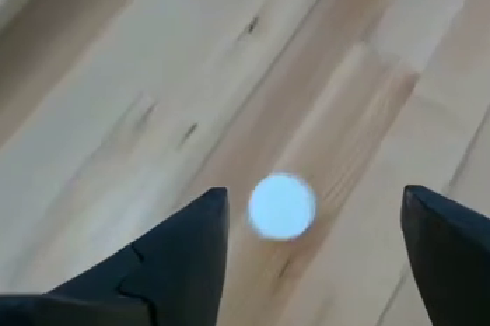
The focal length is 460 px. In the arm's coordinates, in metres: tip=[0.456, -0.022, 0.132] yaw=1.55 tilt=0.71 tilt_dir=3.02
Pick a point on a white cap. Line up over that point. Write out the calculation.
White cap: at (283, 199)
Going straight down, the gripper lands at: (271, 257)
Gap right in the picture ≈ 0.001 m
Gap up in the picture ≈ 0.017 m
Picture right, in the arm's axes = (cos(yaw), sin(yaw)) = (cos(1.55), sin(1.55)) = (0.021, 1.000)
Picture up, in the arm's axes = (-sin(yaw), cos(yaw)) = (-1.000, 0.021)
Move = gap right × picture right + gap up × picture up = 0.001 × (0.021, 1.000) + 0.017 × (-1.000, 0.021) = (-0.017, 0.001) m
Goal = tip + move = (0.456, -0.022) + (-0.017, 0.001) = (0.439, -0.021) m
Length of the move = √((-0.017)² + 0.001²) = 0.017 m
Lined up before moving (within 0.02 m)? 0.017 < 0.02, so yes
